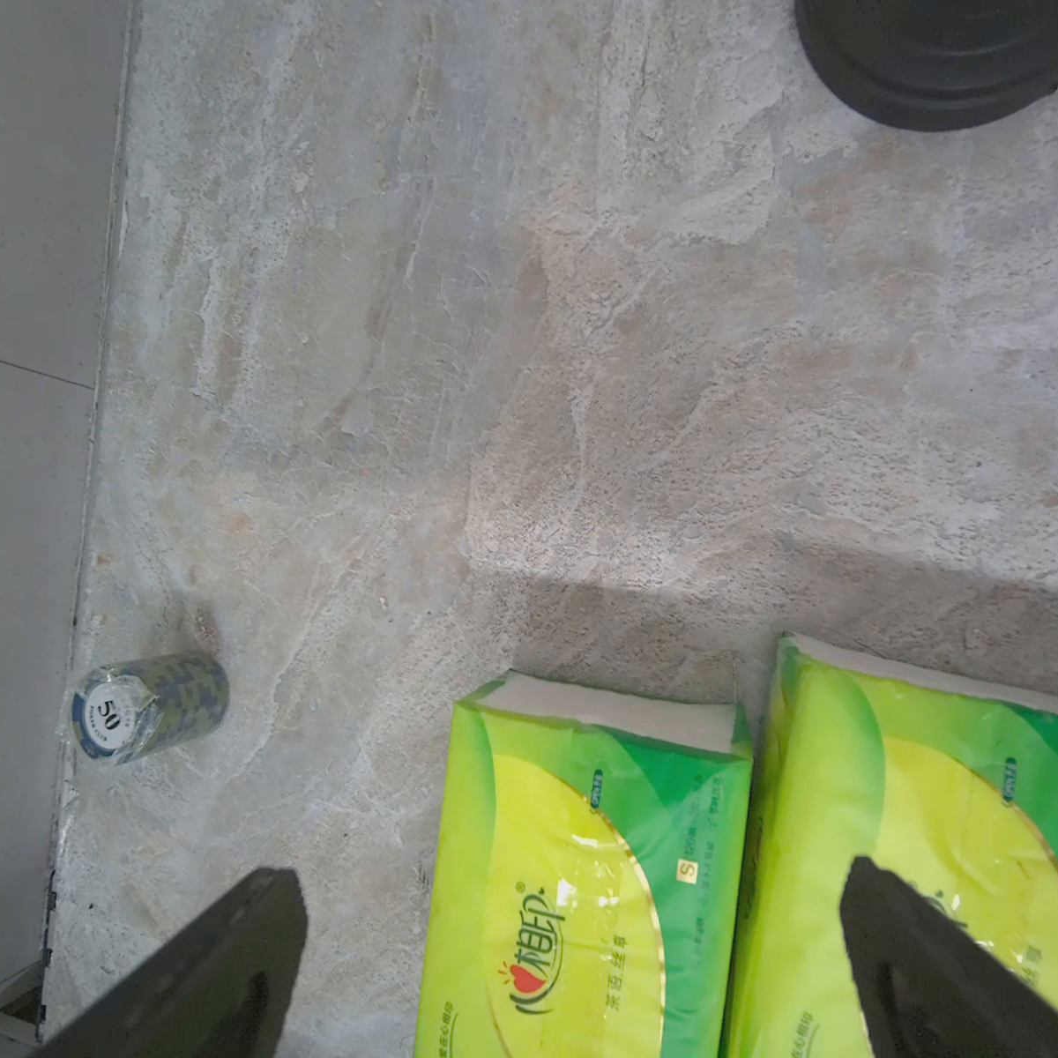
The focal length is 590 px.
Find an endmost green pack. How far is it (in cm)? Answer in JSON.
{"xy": [595, 784], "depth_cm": 17.5}
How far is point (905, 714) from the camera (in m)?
0.160
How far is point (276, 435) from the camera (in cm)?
27.4
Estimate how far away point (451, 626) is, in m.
0.255
